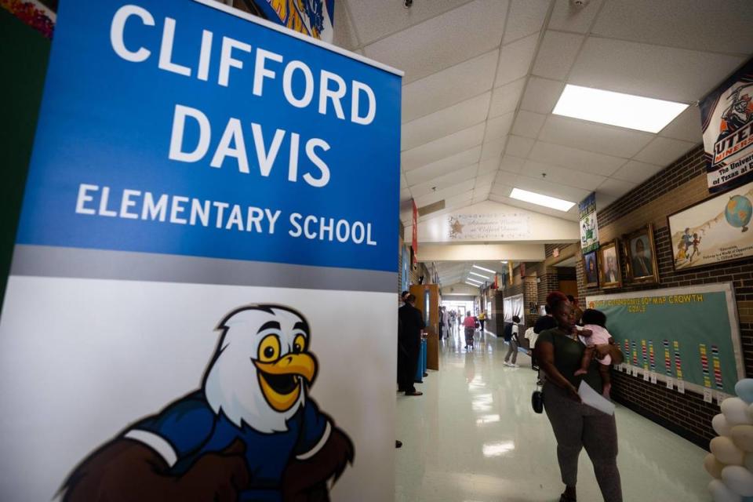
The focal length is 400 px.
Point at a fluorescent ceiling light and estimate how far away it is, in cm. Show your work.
Location: (616, 109)
Edges: (558, 101), (679, 114)
Span in pixels = sqrt((679 - 558)^2 + (114 - 101)^2) = 122 px
True span: about 109.9 cm
Depth = focal length * true span / span in pixels = 400 * 109.9 / 122 = 360.3 cm
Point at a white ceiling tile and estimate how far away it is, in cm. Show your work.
Location: (649, 70)
Edges: (574, 65), (731, 71)
Span in pixels = sqrt((731 - 574)^2 + (71 - 65)^2) = 157 px
True span: about 122.3 cm
Depth = focal length * true span / span in pixels = 400 * 122.3 / 157 = 311.6 cm
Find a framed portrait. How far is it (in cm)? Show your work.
Location: (641, 256)
Edges: (639, 228), (643, 282)
Span in pixels = sqrt((643 - 639)^2 + (282 - 228)^2) = 54 px
True span: about 60.9 cm
Depth = focal length * true span / span in pixels = 400 * 60.9 / 54 = 451.1 cm
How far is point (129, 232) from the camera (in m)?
1.111
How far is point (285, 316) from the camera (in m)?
1.189
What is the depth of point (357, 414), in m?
1.214
